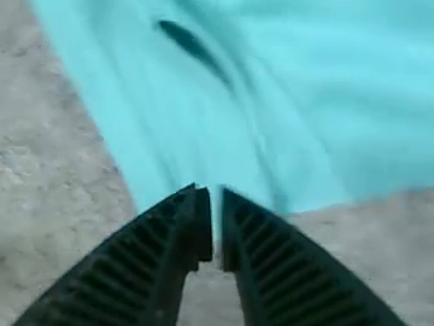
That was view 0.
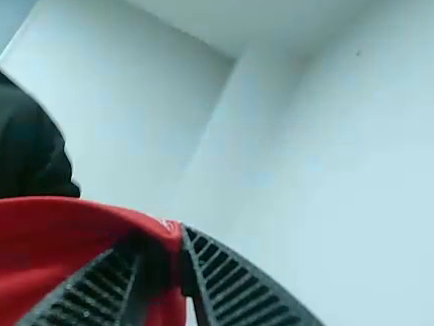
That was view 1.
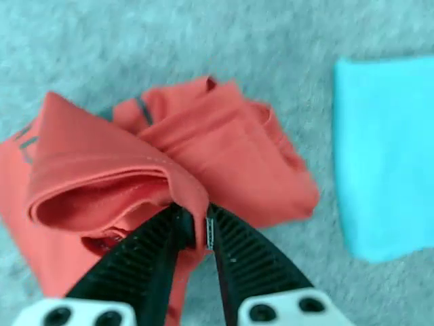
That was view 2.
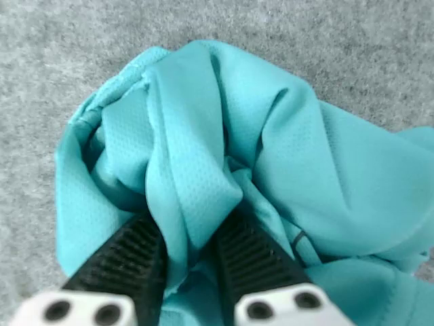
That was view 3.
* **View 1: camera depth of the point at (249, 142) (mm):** 1399
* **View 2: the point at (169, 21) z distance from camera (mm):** 206
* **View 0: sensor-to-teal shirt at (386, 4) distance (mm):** 177
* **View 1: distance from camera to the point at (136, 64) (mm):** 1544
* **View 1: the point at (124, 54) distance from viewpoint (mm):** 1537
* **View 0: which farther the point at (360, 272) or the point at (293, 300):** point at (360, 272)
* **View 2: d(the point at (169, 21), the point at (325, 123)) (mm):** 129
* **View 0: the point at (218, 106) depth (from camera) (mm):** 207
